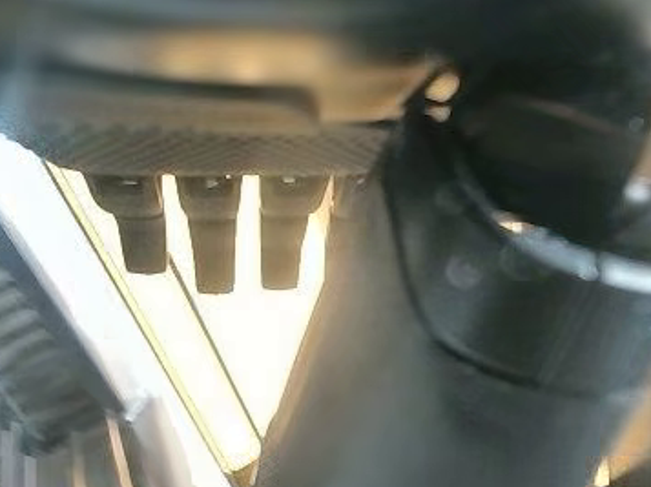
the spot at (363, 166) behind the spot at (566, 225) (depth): 2.5 centimetres.
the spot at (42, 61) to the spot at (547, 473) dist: 6.2 centimetres.
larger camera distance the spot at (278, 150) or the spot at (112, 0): The spot at (278, 150).
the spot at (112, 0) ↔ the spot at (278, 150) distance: 3.0 centimetres.
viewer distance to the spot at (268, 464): 6.4 centimetres.
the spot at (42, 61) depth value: 5.2 centimetres.
